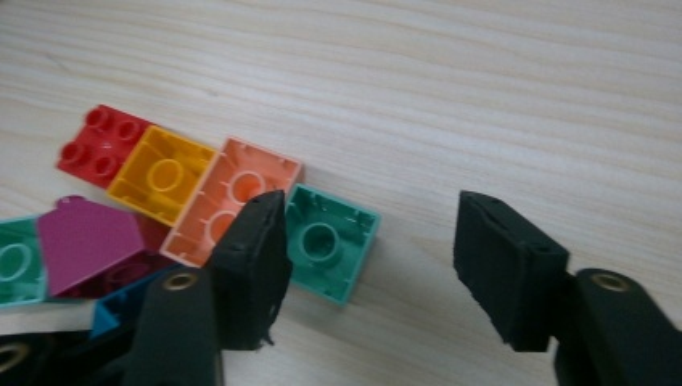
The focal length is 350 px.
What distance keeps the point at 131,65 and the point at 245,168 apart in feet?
0.331

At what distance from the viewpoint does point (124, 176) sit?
0.423 feet

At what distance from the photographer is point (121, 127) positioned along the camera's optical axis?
0.452 feet

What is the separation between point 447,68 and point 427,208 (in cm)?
6.9

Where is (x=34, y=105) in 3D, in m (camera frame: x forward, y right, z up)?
(0.173, -0.153, 0.044)

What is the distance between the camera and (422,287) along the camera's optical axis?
130mm

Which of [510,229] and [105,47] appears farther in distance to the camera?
[105,47]

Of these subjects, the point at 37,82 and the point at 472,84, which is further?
the point at 37,82

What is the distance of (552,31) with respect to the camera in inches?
6.42

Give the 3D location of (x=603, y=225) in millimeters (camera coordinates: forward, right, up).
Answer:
(132, 100, -13)

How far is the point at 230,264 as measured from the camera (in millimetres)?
65

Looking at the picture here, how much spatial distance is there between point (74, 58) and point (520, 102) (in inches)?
8.74

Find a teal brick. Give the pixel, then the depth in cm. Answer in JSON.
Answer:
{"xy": [335, 242], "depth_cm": 11.9}

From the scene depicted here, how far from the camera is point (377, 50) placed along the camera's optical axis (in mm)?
168

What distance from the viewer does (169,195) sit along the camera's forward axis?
130 mm

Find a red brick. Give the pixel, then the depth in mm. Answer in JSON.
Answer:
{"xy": [100, 145], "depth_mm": 139}

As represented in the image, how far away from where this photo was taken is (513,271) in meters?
0.071

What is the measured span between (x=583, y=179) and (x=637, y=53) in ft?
0.228

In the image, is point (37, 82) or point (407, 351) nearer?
point (407, 351)
